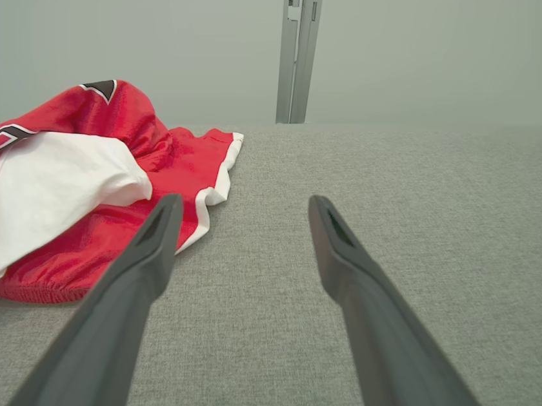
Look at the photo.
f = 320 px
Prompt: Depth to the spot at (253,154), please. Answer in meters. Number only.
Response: 0.36

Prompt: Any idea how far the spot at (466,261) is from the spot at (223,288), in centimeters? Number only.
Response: 18

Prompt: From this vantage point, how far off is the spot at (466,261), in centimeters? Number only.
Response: 25

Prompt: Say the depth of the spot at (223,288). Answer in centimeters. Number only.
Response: 21

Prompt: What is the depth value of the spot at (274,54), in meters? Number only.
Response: 0.67

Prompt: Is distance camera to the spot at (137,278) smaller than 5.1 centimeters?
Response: no

